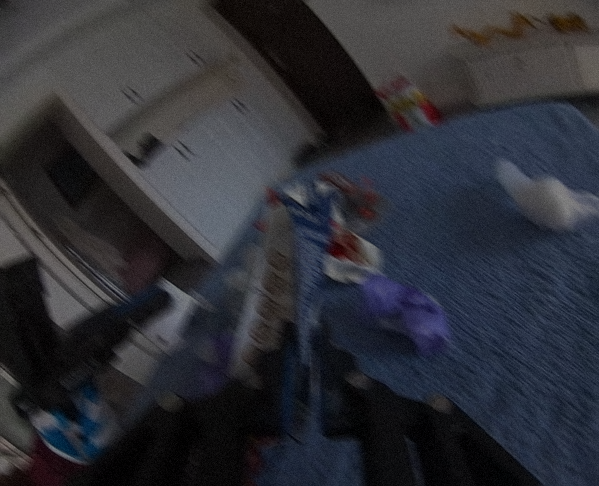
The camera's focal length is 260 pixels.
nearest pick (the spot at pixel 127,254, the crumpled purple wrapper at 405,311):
the crumpled purple wrapper at 405,311
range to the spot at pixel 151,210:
178 cm
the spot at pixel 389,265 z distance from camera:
20 cm
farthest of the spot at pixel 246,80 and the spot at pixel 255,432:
the spot at pixel 246,80
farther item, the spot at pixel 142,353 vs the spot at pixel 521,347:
the spot at pixel 142,353
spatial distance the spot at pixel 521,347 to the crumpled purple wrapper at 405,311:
7 cm
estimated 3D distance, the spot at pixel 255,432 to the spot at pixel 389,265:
17 cm
